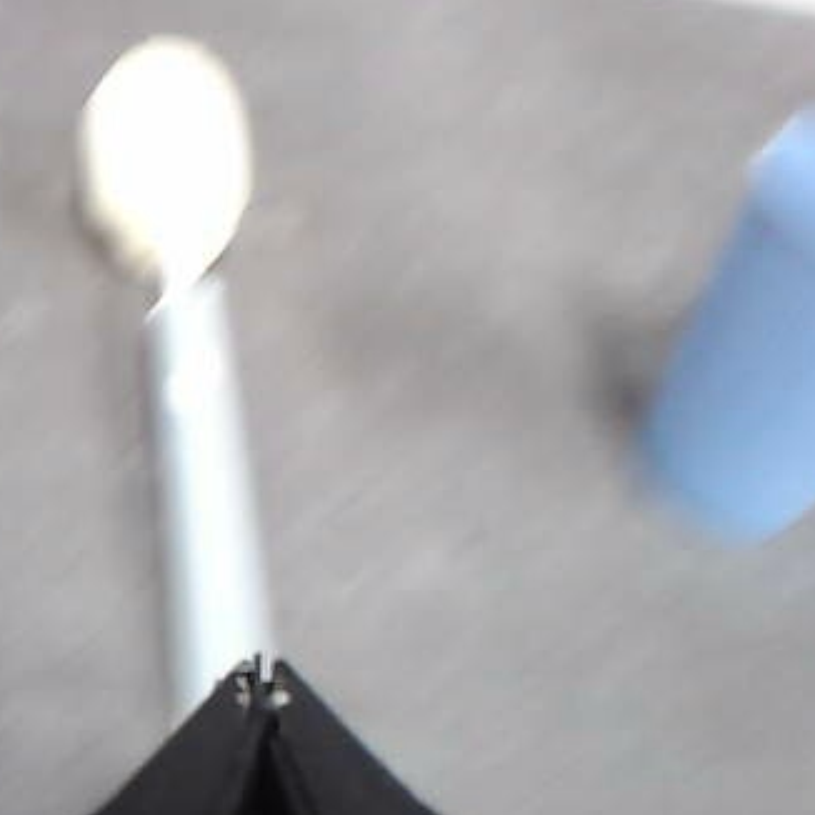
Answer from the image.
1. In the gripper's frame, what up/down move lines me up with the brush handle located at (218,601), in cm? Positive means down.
6.6
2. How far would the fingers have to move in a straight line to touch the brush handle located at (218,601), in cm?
16.8
